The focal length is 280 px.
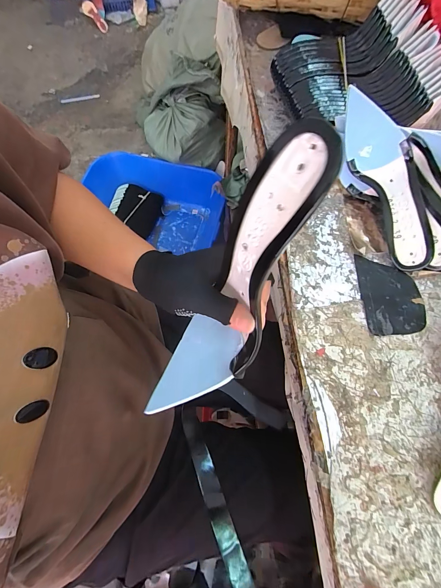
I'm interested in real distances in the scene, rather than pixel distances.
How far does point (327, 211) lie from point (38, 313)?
0.39 m

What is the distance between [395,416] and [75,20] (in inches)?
109.96

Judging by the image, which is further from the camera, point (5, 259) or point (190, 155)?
point (190, 155)

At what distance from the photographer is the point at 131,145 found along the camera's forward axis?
4.798 ft

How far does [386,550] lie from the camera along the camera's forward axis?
0.930 ft

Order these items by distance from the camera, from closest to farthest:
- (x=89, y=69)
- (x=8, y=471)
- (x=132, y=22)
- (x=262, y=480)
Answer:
(x=8, y=471), (x=262, y=480), (x=89, y=69), (x=132, y=22)

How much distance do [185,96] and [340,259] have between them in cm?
98.4

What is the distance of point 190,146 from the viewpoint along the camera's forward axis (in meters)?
1.06

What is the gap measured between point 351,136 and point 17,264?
416mm

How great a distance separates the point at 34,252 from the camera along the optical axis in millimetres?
211

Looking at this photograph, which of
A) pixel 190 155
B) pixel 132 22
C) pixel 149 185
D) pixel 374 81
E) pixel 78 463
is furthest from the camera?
pixel 132 22

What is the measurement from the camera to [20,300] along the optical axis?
0.661ft

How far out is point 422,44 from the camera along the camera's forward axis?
0.42m

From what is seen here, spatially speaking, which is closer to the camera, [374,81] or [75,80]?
[374,81]

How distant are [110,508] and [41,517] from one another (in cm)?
8.9

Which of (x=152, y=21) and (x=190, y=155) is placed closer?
(x=190, y=155)

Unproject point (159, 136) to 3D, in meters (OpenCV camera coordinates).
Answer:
(-0.251, -0.648, 1.158)

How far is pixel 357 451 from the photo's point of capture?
313mm

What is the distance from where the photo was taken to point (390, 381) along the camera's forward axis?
33.9cm

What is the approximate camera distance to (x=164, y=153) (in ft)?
3.67

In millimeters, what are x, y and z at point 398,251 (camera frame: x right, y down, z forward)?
(243, -59, 384)

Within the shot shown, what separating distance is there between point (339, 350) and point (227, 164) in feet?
2.92

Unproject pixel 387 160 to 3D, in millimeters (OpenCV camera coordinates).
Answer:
(228, -182, 384)
